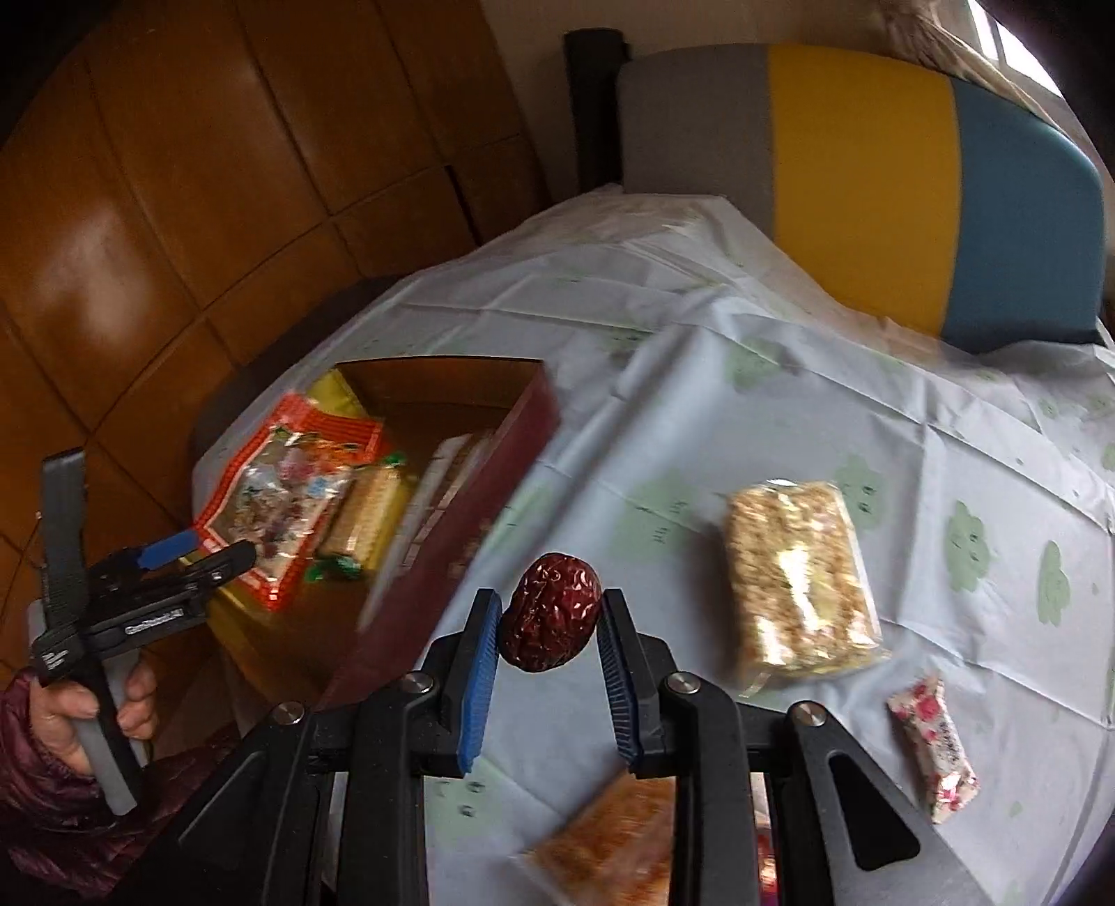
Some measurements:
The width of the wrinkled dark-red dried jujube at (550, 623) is 0.9 in.
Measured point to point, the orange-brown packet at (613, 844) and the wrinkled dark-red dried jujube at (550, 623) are 4.5 in apart.
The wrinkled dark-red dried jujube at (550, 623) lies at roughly 4.0 in from the camera.
